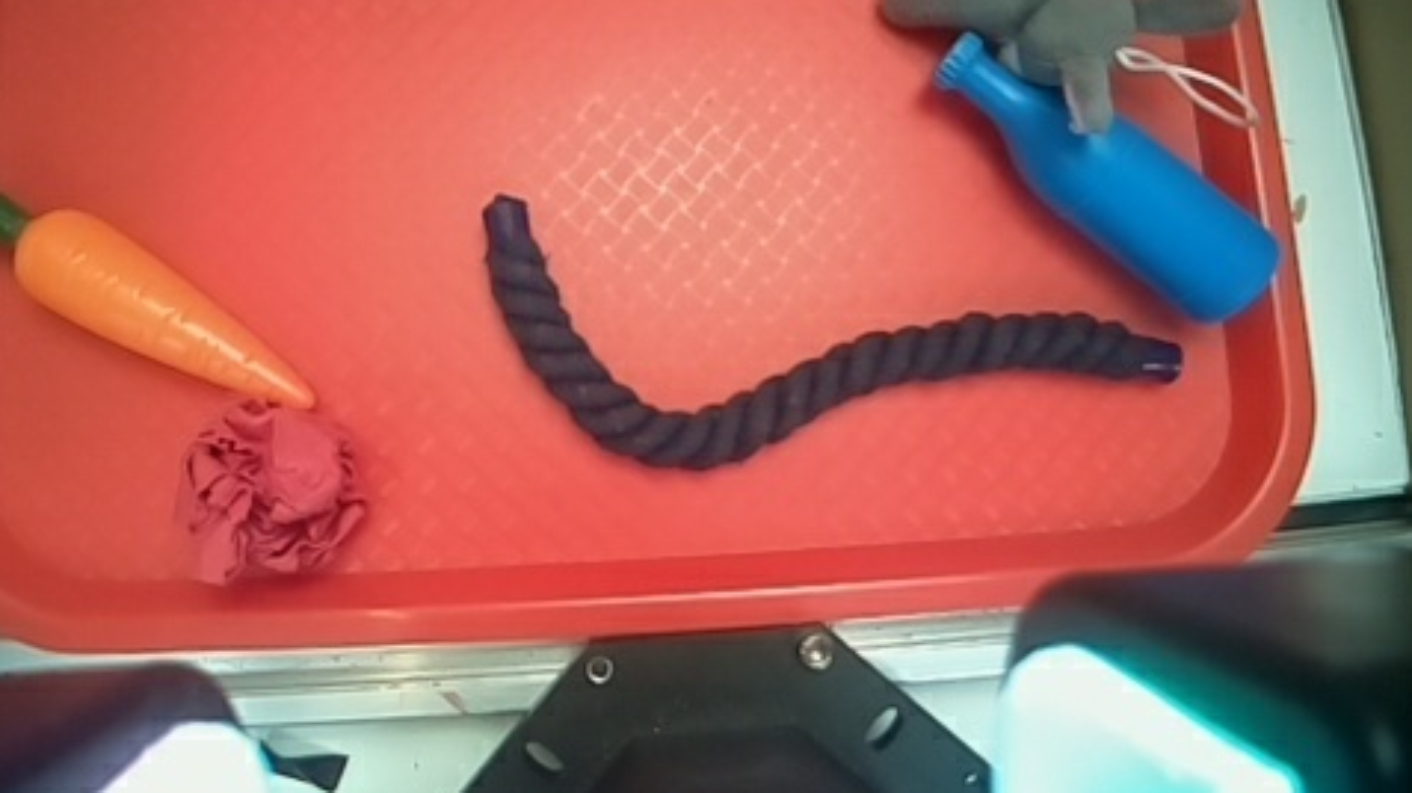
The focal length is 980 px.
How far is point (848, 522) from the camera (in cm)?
28.9
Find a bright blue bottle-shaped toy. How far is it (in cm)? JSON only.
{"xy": [1120, 187], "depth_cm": 27.3}
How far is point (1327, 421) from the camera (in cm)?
30.9
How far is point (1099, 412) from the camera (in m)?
0.296
